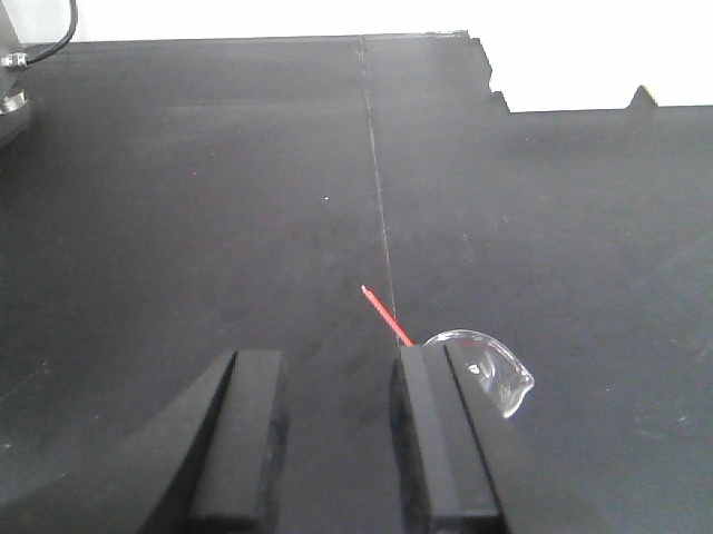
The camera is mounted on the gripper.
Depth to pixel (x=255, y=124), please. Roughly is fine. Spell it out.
fifty-nine centimetres
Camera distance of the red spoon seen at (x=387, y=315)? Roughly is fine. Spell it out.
forty centimetres
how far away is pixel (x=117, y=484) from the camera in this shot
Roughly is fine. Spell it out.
seven centimetres
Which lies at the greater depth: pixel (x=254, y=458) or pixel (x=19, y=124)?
pixel (x=19, y=124)
